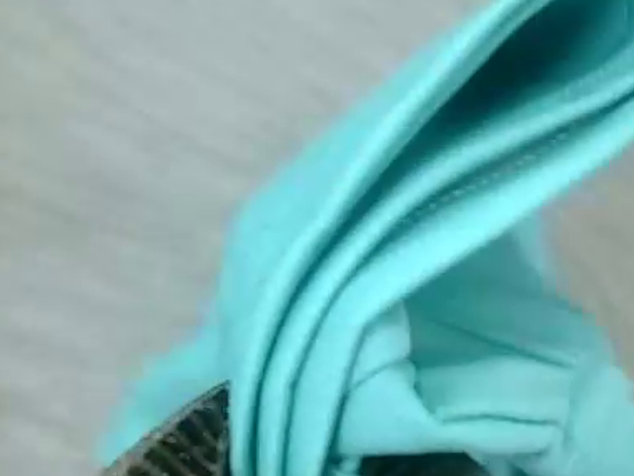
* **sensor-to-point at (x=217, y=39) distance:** 11.8 inches
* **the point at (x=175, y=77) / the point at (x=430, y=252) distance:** 8.1 inches
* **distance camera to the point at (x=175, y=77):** 11.7 inches
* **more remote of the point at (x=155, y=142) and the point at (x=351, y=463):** the point at (x=155, y=142)
